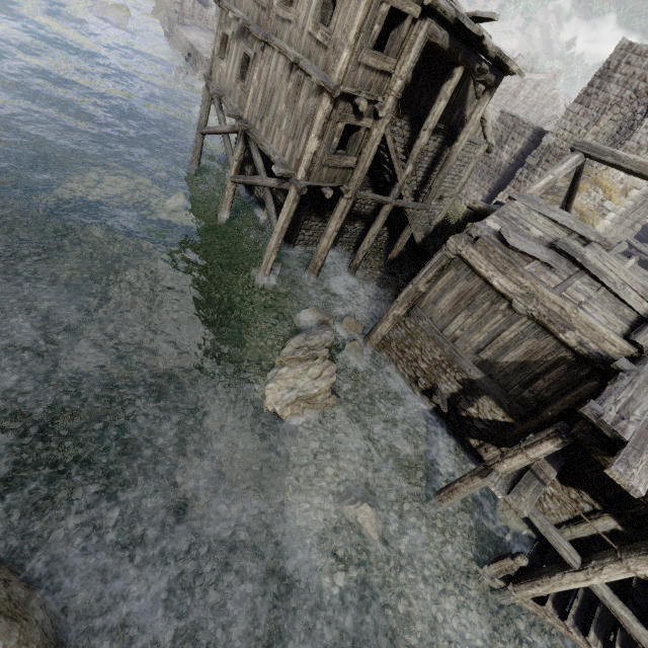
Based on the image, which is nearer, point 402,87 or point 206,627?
point 206,627

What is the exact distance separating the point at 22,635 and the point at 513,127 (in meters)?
30.4

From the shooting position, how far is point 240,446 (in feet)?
28.1

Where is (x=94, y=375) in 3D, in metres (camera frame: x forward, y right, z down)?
(8.51, -6.02, 1.34)

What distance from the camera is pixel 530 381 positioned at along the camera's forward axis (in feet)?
28.5

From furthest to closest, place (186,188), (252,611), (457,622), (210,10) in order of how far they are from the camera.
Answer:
(210,10), (186,188), (457,622), (252,611)

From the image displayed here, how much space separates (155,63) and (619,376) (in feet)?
130

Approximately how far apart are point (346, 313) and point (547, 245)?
7324mm

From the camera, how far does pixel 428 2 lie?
8.49m

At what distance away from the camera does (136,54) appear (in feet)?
95.6

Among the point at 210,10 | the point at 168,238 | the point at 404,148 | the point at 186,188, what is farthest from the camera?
the point at 210,10

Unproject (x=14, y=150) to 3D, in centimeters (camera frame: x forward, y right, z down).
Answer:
(1391, -1328, -745)

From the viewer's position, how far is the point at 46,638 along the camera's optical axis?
15.8ft

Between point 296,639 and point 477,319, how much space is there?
28.2 ft

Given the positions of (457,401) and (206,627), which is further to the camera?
(457,401)

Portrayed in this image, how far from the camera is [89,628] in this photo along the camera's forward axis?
17.9 feet

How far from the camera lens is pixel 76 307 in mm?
9695

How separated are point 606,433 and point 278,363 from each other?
736 cm

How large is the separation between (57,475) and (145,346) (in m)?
3.82

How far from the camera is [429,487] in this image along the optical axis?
31.0 feet

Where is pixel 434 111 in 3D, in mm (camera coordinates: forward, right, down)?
(11445, 3916, -7493)

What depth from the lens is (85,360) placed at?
869 centimetres

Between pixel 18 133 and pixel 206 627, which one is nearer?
pixel 206 627
